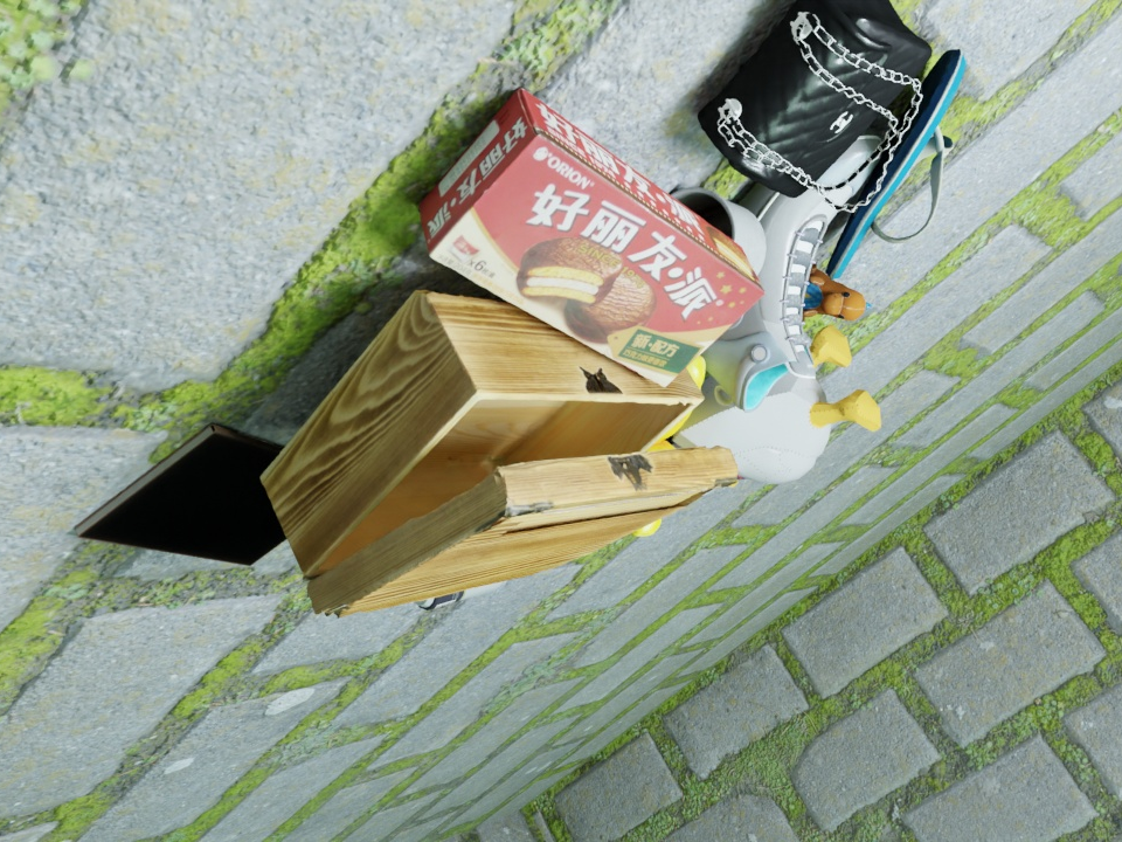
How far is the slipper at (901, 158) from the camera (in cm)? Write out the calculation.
Opposite edges: (964, 57), (836, 279)
Physical size across the view ≈ 23.2 cm
Size in the image = √((964 - 836)² + (279 - 57)²) = 256 px
Focal length ≈ 1070 px
Depth = focal length × physical size / size in the image = 1070 × 23.2 / 256 = 97.0 cm
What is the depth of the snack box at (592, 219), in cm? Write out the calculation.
Opposite edges: (458, 159), (712, 343)
Physical size across the view ≈ 22.3 cm
Size in the image = √((712 - 458)² + (343 - 159)²) = 314 px
Depth = focal length × physical size / size in the image = 1070 × 22.3 / 314 = 76.0 cm
